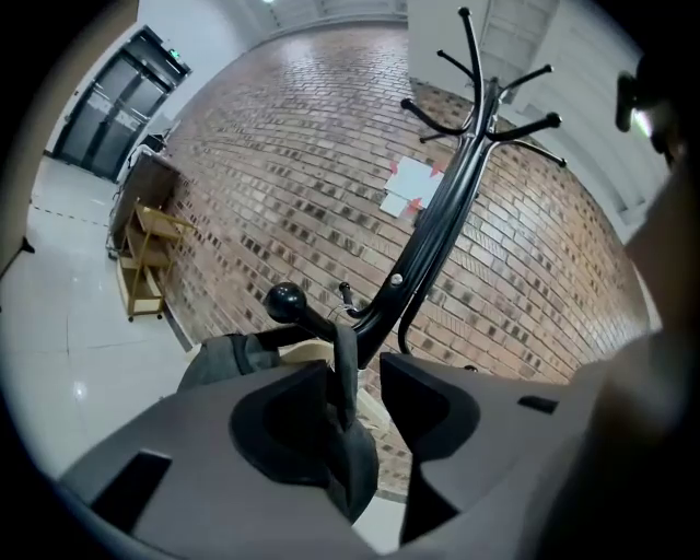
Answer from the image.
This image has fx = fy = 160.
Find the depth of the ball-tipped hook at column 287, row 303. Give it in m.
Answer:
0.081
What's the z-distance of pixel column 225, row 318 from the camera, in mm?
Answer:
736
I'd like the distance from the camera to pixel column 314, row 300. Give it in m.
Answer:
0.664
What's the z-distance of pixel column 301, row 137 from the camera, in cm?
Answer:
74.4
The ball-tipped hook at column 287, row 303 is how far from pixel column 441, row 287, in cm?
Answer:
62.0
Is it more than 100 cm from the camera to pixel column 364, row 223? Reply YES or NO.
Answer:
NO
